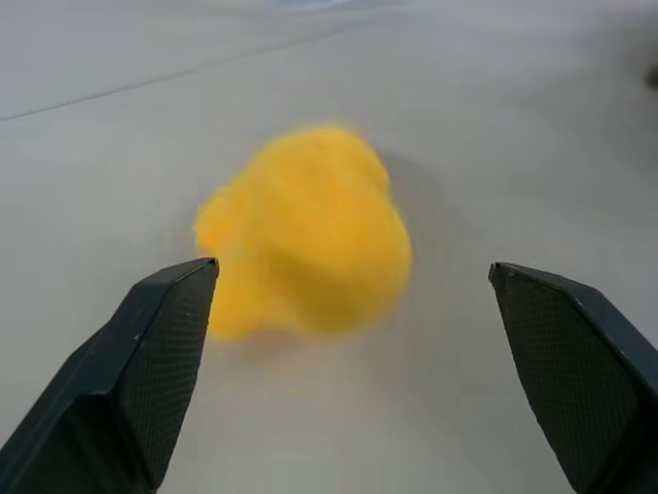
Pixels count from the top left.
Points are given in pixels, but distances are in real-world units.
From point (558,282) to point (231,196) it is 117 mm.
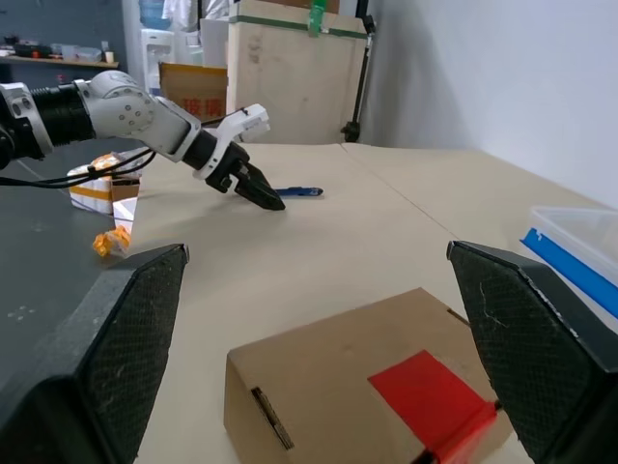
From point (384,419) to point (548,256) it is 353 mm.
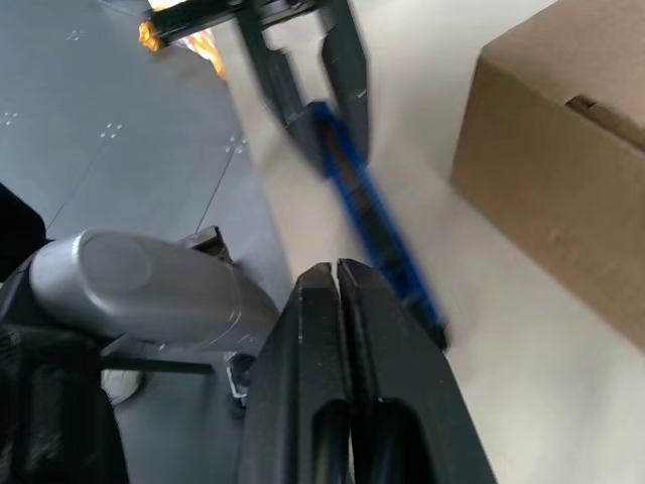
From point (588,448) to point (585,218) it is 69 mm.
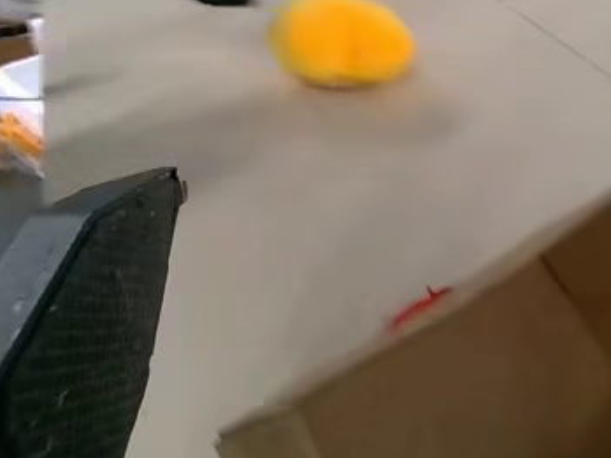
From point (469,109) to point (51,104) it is 275 mm.
